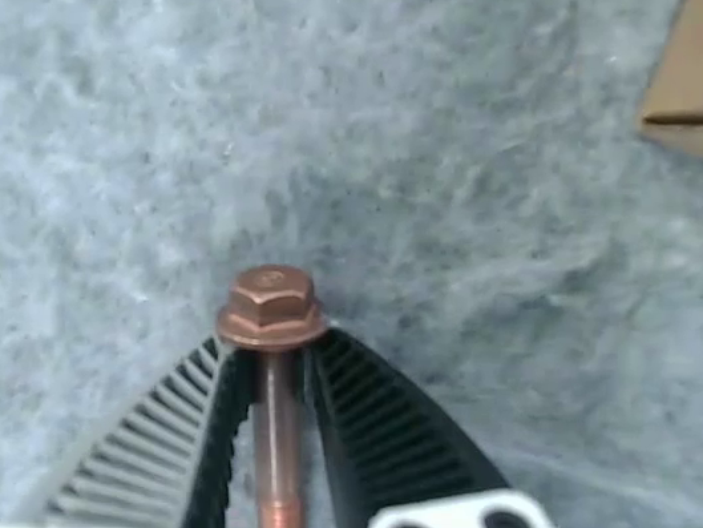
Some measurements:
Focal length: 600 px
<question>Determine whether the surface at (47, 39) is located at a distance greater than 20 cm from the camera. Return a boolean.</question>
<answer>false</answer>
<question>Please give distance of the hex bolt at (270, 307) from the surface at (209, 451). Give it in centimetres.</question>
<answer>3.0</answer>
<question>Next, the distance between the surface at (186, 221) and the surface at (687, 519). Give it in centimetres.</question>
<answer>14.3</answer>
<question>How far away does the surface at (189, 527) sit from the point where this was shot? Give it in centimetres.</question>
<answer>7.5</answer>
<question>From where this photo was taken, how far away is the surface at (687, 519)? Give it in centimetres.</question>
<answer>15.6</answer>
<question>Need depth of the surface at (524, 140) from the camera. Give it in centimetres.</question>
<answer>13.2</answer>
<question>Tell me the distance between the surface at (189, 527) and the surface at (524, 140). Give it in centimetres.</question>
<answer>10.1</answer>
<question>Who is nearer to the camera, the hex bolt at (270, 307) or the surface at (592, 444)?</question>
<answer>hex bolt at (270, 307)</answer>
